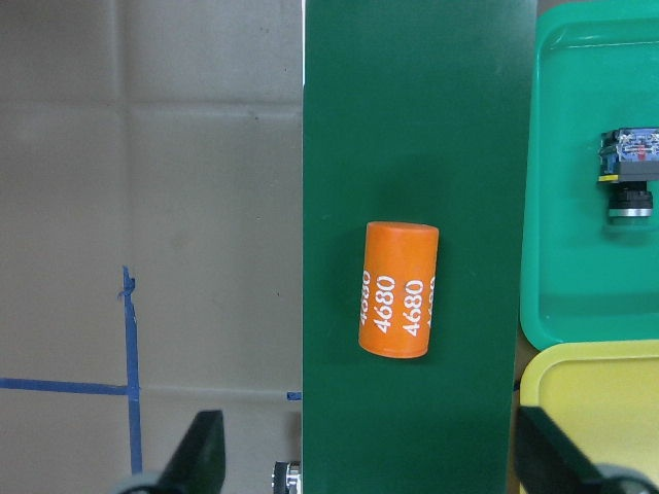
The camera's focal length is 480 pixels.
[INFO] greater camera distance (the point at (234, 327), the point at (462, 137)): the point at (234, 327)
